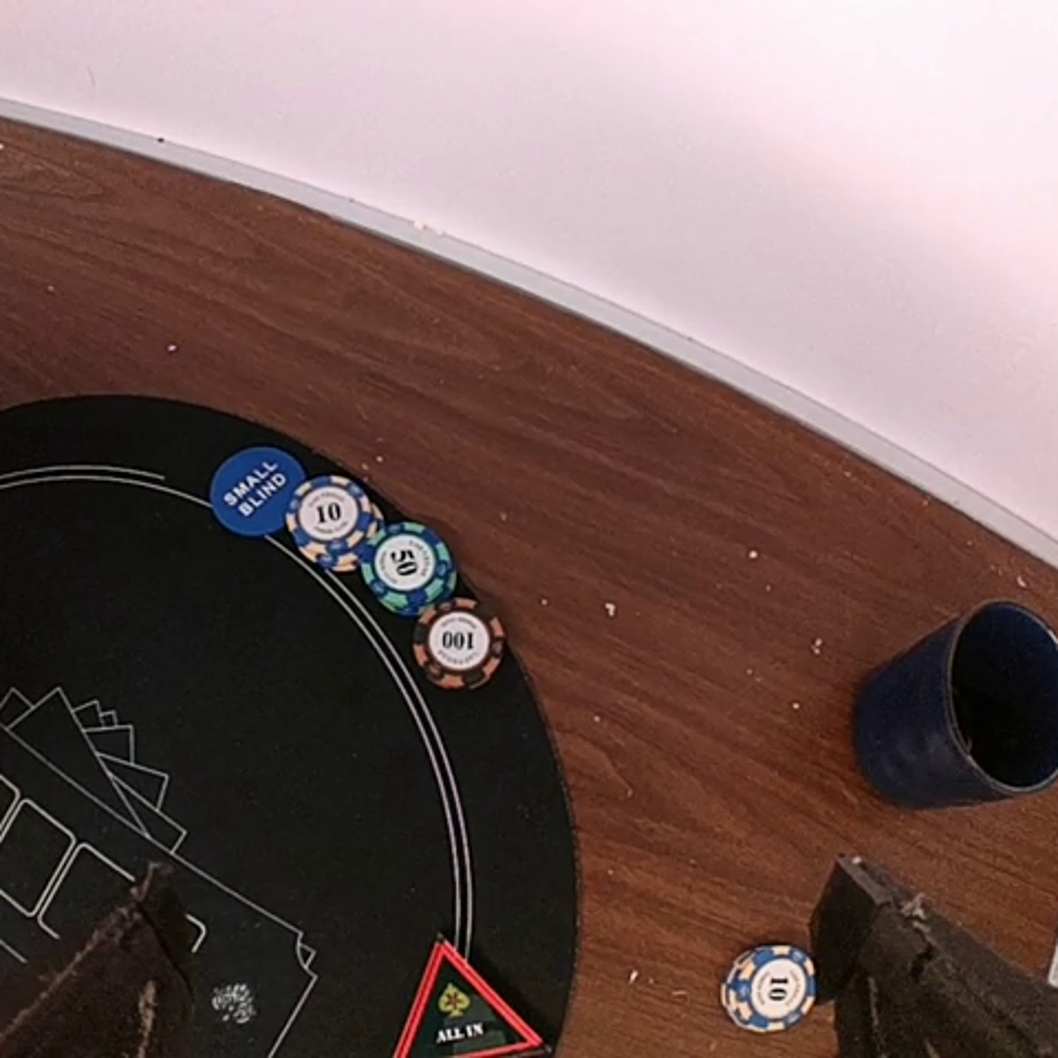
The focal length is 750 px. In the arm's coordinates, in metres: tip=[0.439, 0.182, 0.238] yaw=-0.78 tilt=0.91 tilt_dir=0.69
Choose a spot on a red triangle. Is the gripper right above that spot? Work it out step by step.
Red triangle: pixel (446, 957)
Where the gripper would land: (442, 902)
Offset right in the image ≈ 0.001 m
Offset up in the image ≈ -0.024 m
Image right, in the arm's axes = (cos(yaw), sin(yaw)) = (cos(-0.78), sin(-0.78)) = (0.711, -0.703)
Image up, in the arm's axes = (-sin(yaw), cos(yaw)) = (0.703, 0.711)
Move = offset right × image right + offset up × image up = 0.001 × (0.711, -0.703) + (-0.024) × (0.703, 0.711) = (-0.016, -0.018) m
Goal = tip + move = (0.439, 0.182) + (-0.016, -0.018) = (0.423, 0.164) m
Distance to move = √((-0.016)² + (-0.018)²) = 0.024 m
Lined up (within 0.02 m)? 0.024 ≥ 0.02, so no
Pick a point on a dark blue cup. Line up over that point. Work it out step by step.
Dark blue cup: pixel (940, 693)
Where the gripper would land: (442, 902)
Offset right in the image ≈ 0.198 m
Offset up in the image ≈ 0.067 m
Image right, in the arm's axes = (cos(yaw), sin(yaw)) = (cos(-0.78), sin(-0.78)) = (0.711, -0.703)
Image up, in the arm's axes = (-sin(yaw), cos(yaw)) = (0.703, 0.711)
Move = offset right × image right + offset up × image up = 0.198 × (0.711, -0.703) + 0.067 × (0.703, 0.711) = (0.188, -0.092) m
Goal = tip + move = (0.439, 0.182) + (0.188, -0.092) = (0.627, 0.090) m
Distance to move = √(0.188² + (-0.092)²) = 0.209 m
Lined up already (within 0.02 m)? 0.209 ≥ 0.02, so no
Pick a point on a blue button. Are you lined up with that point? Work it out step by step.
Blue button: pixel (254, 486)
Where the gripper would land: (442, 902)
Offset right in the image ≈ -0.096 m
Offset up in the image ≈ 0.189 m
Image right, in the arm's axes = (cos(yaw), sin(yaw)) = (cos(-0.78), sin(-0.78)) = (0.711, -0.703)
Image up, in the arm's axes = (-sin(yaw), cos(yaw)) = (0.703, 0.711)
Move = offset right × image right + offset up × image up = -0.096 × (0.711, -0.703) + 0.189 × (0.703, 0.711) = (0.065, 0.202) m
Goal = tip + move = (0.439, 0.182) + (0.065, 0.202) = (0.504, 0.384) m
Distance to move = √(0.065² + 0.202²) = 0.212 m
Lined up (within 0.02 m)? 0.212 ≥ 0.02, so no
